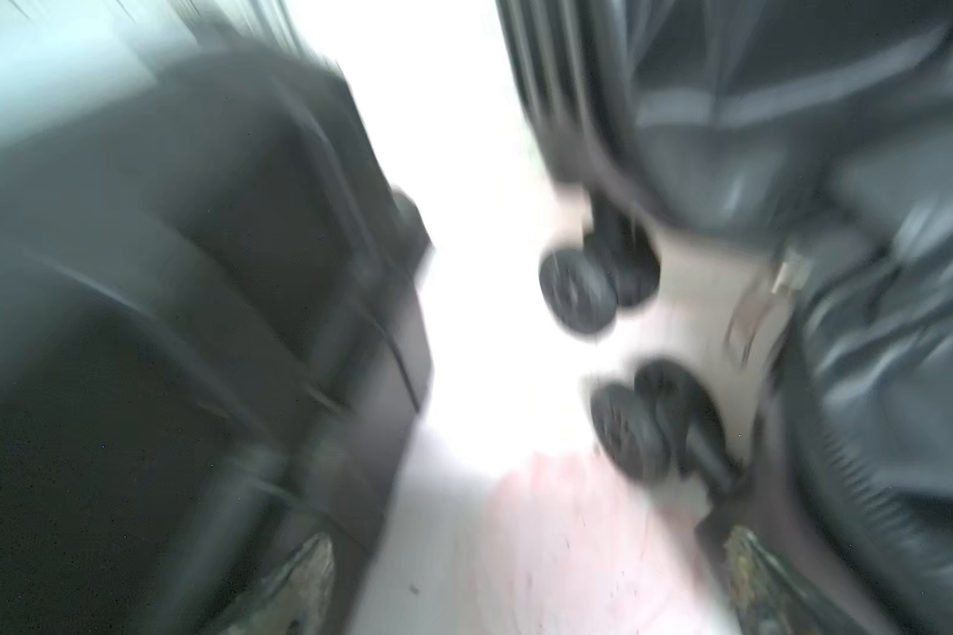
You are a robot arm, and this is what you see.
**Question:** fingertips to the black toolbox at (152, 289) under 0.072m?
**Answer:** nope

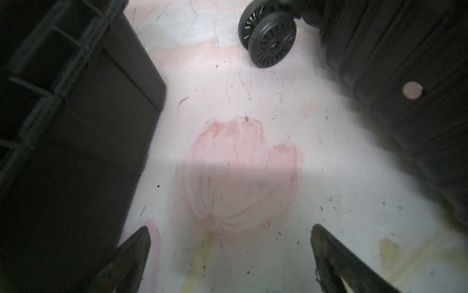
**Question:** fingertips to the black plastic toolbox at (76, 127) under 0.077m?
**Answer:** nope

